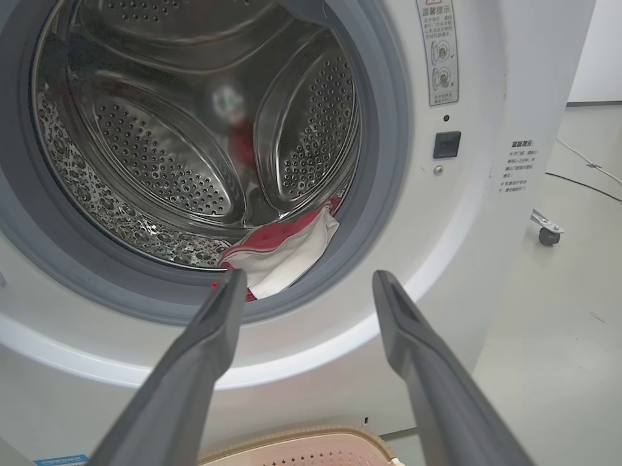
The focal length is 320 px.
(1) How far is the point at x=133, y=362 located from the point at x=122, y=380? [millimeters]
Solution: The distance is about 21 millimeters.
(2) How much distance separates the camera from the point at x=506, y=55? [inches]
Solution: Around 9.3 inches.
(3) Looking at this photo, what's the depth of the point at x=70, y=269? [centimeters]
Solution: Roughly 28.3 centimeters.
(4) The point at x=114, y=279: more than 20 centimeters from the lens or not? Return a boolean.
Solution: true
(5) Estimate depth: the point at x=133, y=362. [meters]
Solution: It's 0.340 meters away.
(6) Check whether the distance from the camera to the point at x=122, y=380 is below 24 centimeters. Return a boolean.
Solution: false
